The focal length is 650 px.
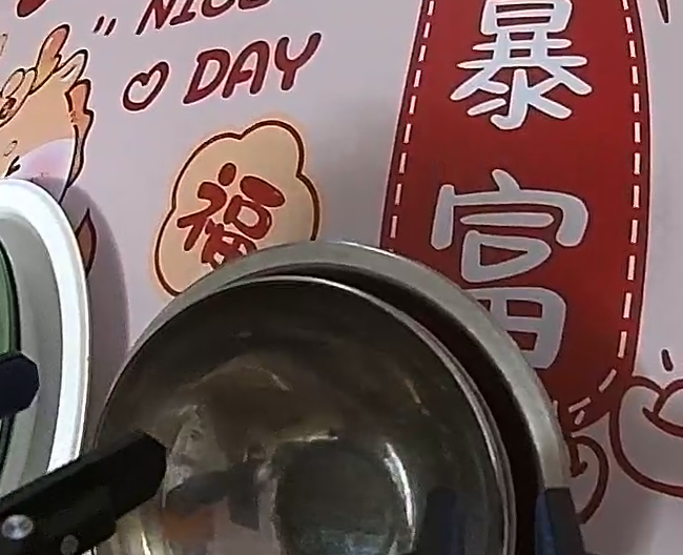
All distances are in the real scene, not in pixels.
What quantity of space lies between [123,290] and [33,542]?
0.183m

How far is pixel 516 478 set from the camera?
134mm

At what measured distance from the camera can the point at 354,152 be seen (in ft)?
0.843

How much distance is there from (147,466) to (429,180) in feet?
0.480

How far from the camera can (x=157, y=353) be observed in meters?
0.174

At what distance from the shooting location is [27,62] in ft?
1.305

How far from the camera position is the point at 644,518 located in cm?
17.2

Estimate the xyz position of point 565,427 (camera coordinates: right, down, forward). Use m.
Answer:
(0.070, 0.048, 0.191)

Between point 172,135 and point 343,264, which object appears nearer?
point 343,264

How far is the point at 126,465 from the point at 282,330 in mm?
52

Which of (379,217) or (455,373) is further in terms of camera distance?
(379,217)

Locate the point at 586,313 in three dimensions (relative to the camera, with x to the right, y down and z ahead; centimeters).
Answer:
(8.0, 1.1, 20.0)

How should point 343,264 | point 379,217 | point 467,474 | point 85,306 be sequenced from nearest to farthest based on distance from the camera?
point 467,474, point 343,264, point 379,217, point 85,306

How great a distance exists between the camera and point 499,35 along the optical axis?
25.1cm

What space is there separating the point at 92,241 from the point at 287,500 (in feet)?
0.637

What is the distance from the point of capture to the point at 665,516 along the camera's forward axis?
17.0 centimetres

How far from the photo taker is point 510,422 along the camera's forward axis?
0.141 metres

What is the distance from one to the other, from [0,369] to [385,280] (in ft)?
0.390

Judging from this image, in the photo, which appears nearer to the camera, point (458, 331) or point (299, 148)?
point (458, 331)

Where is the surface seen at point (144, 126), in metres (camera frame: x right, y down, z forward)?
(-0.104, -0.077, 0.315)

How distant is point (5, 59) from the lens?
0.417m

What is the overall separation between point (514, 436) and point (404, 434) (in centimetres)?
2.6

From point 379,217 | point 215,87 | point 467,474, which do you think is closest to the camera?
point 467,474
